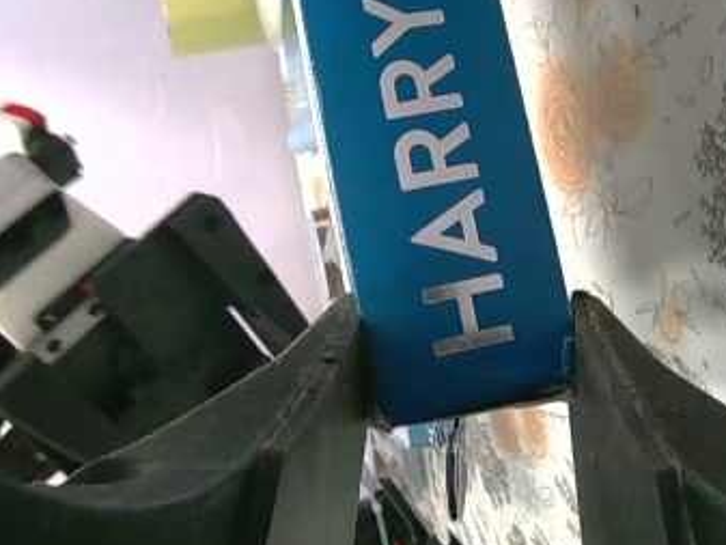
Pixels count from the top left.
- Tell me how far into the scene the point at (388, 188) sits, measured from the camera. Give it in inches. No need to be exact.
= 5
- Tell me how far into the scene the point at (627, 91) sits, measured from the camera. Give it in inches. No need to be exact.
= 9
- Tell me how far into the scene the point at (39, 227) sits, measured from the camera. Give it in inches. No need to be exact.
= 13
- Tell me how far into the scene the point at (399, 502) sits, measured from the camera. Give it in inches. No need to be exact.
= 27
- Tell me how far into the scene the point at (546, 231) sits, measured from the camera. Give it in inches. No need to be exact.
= 5
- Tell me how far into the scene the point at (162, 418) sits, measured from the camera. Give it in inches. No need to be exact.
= 15
